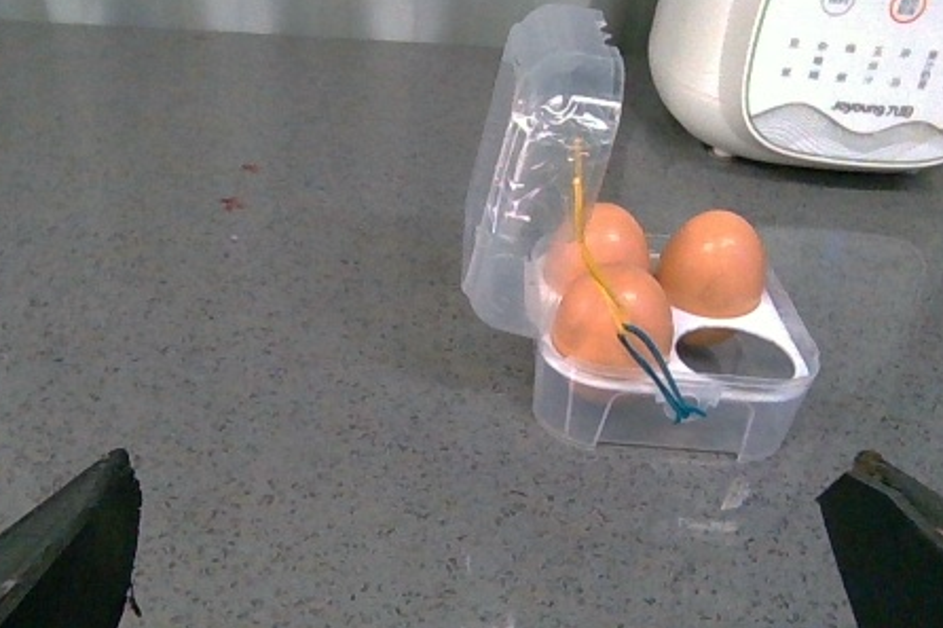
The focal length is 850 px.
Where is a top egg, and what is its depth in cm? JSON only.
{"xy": [711, 269], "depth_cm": 32.5}
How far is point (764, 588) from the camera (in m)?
0.258
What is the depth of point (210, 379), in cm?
33.3
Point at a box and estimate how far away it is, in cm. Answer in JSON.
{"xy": [561, 75], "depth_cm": 25.4}
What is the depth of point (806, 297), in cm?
41.2
